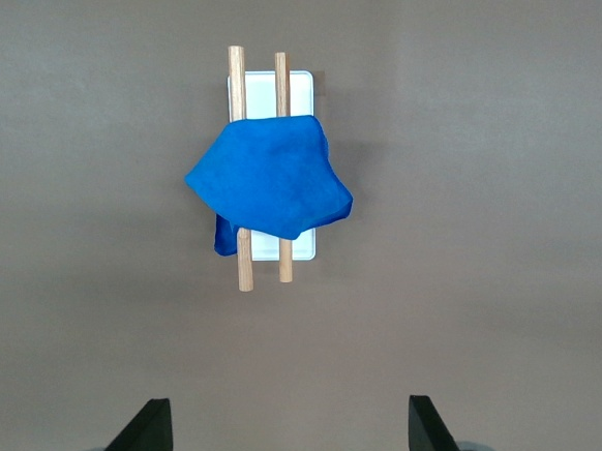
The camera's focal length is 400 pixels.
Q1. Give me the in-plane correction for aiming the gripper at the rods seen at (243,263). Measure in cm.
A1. 7 left, 3 up

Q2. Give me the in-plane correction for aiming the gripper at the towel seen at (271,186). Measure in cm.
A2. 4 left, 11 up

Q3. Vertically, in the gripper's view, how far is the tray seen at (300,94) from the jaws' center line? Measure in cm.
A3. 23 up

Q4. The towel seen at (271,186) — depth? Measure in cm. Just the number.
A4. 40

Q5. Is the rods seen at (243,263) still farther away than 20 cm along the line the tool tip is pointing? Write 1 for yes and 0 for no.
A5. 1

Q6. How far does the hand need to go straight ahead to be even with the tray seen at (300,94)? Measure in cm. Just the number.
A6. 35

